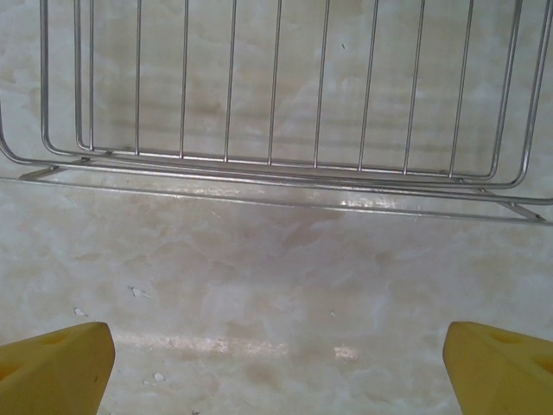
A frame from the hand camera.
**Is 6 inches more than the distance from the fingertips to the dish rack seen at 455,183? Answer yes or no.**
no

